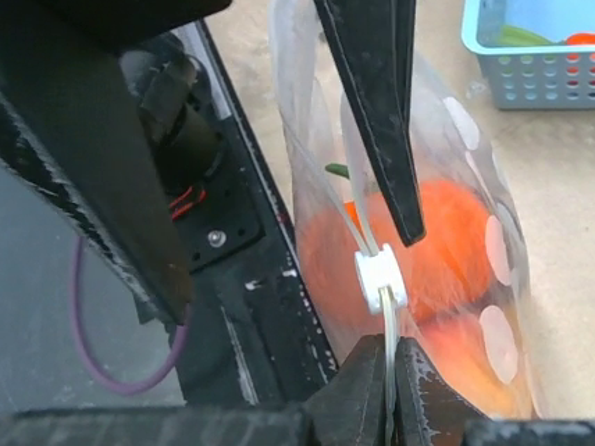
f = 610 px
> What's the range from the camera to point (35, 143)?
about 12.6 centimeters
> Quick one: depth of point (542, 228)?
about 40.4 centimeters
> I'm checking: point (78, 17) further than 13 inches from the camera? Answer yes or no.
no
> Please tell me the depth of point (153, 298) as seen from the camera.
about 14.6 centimeters
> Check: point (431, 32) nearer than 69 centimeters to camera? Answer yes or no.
yes
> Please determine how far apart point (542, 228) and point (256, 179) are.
about 23.5 centimeters
